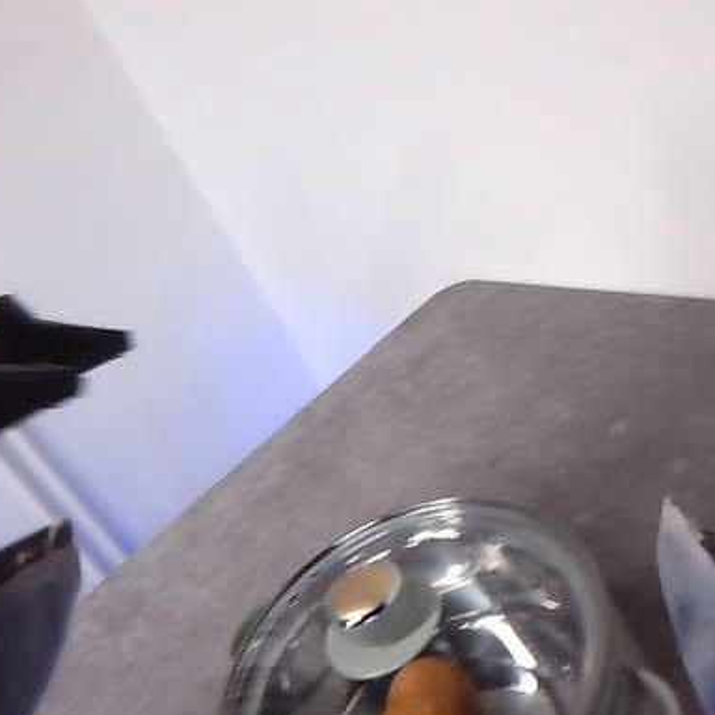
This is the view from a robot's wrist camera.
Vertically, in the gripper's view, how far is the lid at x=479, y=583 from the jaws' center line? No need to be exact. Approximately 24 centimetres down.
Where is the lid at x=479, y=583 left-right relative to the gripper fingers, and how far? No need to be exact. That's 7 centimetres right.
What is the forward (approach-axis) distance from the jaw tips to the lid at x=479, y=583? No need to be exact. Estimated 34 centimetres.
